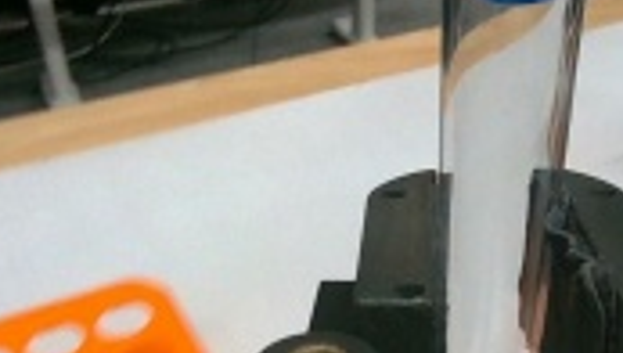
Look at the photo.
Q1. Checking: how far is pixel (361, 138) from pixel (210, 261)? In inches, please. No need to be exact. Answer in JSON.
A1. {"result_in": 5}

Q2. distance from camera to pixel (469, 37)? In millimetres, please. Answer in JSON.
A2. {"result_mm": 68}

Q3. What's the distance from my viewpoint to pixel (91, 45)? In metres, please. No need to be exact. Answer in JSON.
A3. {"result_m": 2.07}

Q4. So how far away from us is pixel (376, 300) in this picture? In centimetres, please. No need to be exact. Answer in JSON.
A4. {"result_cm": 8}

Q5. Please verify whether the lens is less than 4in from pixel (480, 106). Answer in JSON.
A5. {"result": true}

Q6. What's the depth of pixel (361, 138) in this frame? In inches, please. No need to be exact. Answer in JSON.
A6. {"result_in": 18}

